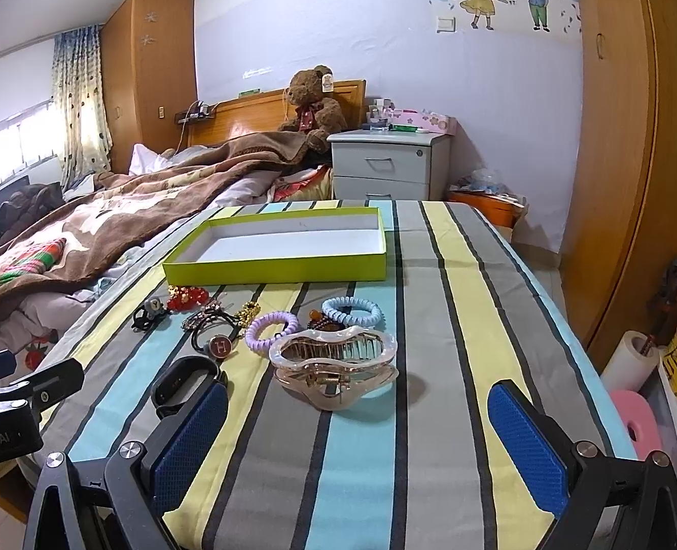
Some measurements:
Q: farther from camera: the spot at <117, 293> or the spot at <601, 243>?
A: spot at <601, 243>
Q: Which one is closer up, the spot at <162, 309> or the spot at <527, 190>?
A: spot at <162, 309>
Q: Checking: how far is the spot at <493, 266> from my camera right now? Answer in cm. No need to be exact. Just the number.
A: 36
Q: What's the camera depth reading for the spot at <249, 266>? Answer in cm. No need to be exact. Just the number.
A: 35
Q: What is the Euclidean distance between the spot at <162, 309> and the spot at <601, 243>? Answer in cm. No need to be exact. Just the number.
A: 104
